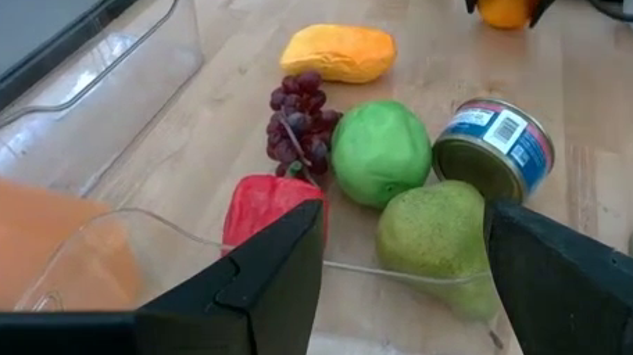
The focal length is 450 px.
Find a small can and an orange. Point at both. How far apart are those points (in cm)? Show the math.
Small can: pixel (496, 150), depth: about 30.3 cm
Orange: pixel (507, 3), depth: about 49.5 cm
Offset in the image plane: about 17.0 cm
Depth offset = 49.5 - 30.3 = 19.2 cm
Distance = sqrt(offset in the image plane^2 + depth offset^2) = sqrt(17.0^2 + 19.2^2) = 25.6 cm
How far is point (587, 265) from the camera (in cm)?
6.8
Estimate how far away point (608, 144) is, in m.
0.409
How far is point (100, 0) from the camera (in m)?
0.549
